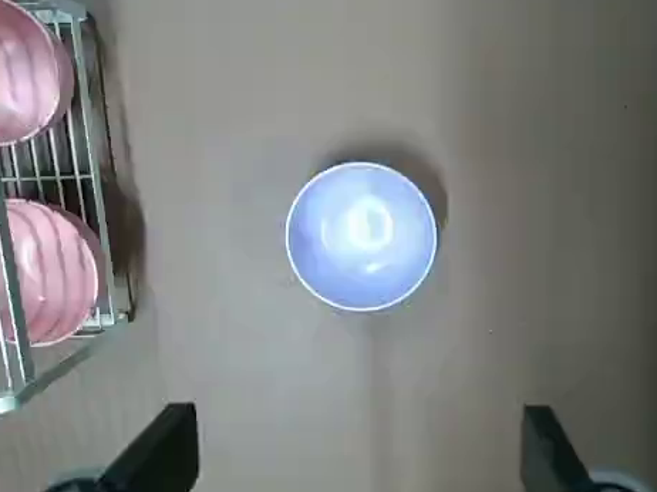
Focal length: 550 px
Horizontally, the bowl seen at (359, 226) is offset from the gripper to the left.
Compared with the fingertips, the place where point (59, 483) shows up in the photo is lower.
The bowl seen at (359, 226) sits 53 cm from the camera.
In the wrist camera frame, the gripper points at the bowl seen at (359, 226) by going up.
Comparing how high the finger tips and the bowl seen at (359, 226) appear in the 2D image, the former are lower.
